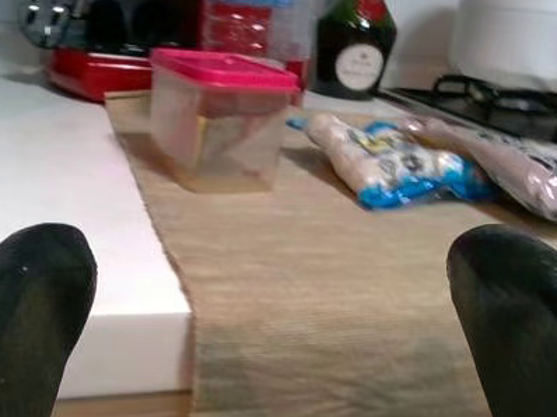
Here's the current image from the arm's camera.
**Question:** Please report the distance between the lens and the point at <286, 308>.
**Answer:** Depth: 214 mm.

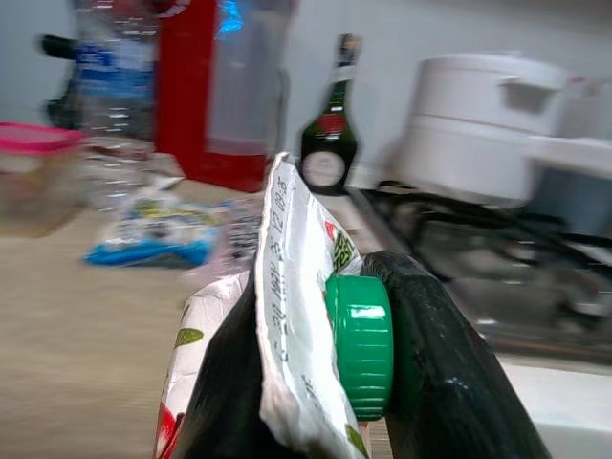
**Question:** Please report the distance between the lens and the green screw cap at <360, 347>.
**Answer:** Depth: 67 mm.

